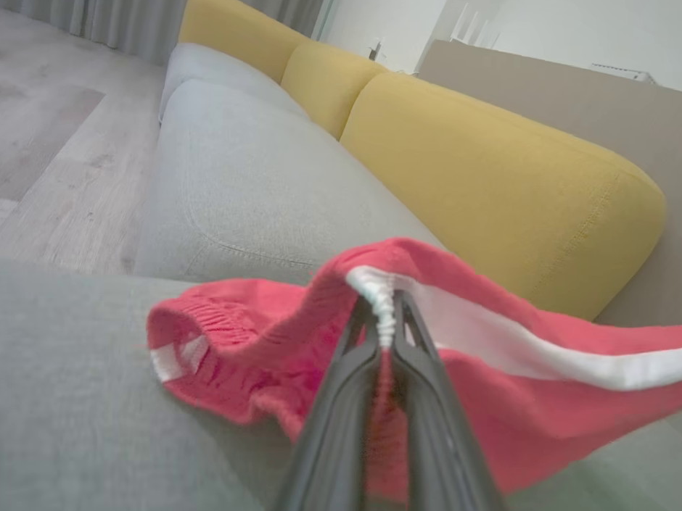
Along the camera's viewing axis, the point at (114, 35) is 9ft out.
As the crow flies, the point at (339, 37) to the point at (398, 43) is 3ft.
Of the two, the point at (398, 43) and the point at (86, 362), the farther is the point at (398, 43).
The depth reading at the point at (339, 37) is 9ft.
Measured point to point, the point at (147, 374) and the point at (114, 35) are 12ft apart.
